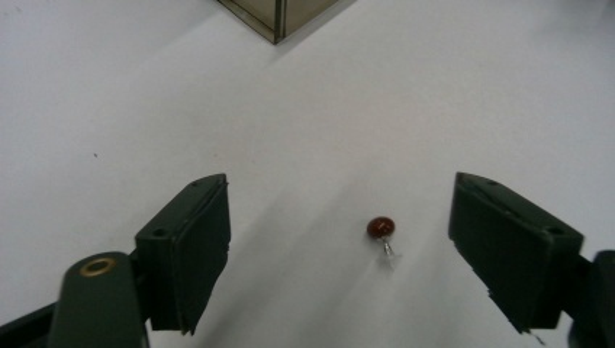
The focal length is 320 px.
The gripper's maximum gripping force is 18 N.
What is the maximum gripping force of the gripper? 18 N
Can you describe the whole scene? A dark two-fingered gripper is open over a plain white surface. A small, shiny, dark red rounded object with a thin pale piece attached lies between the fingers. The corner of a box-like object with metallic-looking edges shows at the top.
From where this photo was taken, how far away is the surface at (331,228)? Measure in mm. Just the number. 131
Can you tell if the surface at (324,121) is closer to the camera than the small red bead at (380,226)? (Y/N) N.
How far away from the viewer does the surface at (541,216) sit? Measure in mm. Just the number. 69
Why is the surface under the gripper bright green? The surface isn't bright green; it is white.
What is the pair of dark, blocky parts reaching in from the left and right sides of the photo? Gripper
